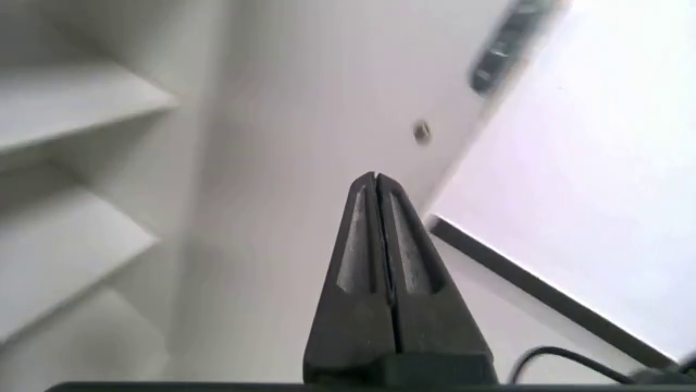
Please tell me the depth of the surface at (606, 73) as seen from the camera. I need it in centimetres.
About 44.6 cm
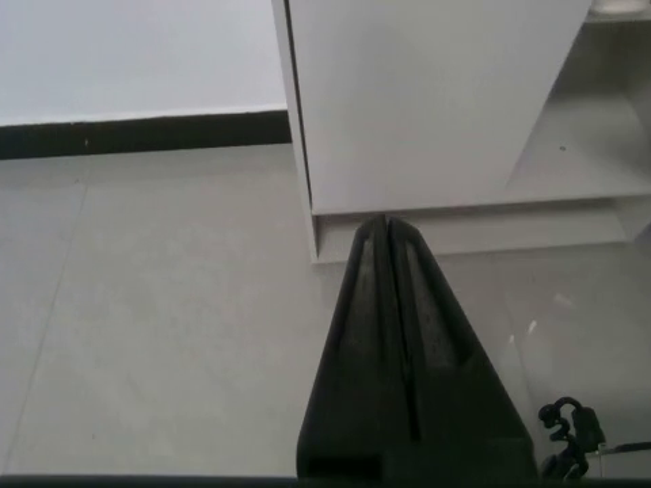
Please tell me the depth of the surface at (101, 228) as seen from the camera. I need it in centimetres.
About 61.7 cm
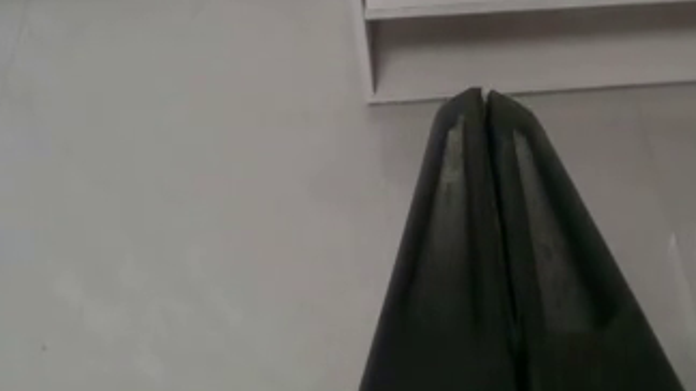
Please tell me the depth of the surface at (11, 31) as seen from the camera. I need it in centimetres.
About 67.7 cm
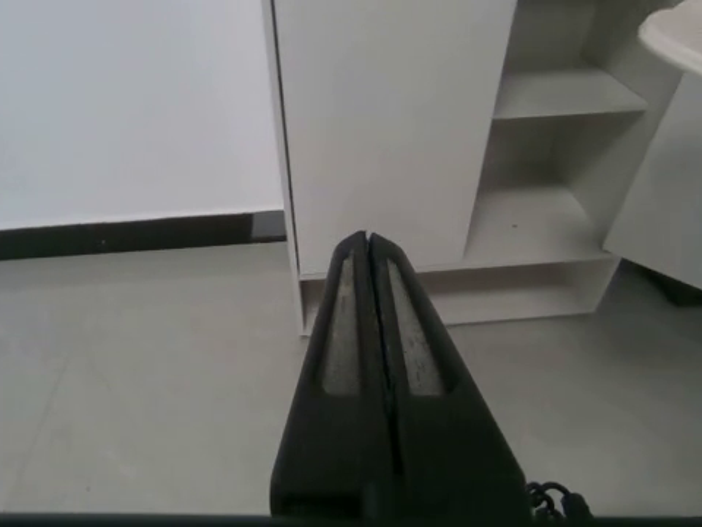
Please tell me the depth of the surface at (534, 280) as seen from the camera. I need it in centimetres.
About 72.5 cm
